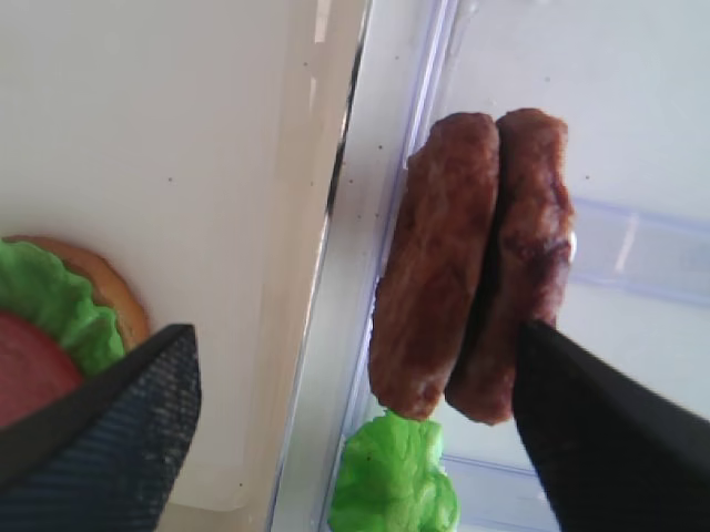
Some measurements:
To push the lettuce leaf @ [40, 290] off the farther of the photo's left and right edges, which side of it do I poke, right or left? left
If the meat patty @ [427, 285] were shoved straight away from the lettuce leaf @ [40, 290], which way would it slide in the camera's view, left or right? right
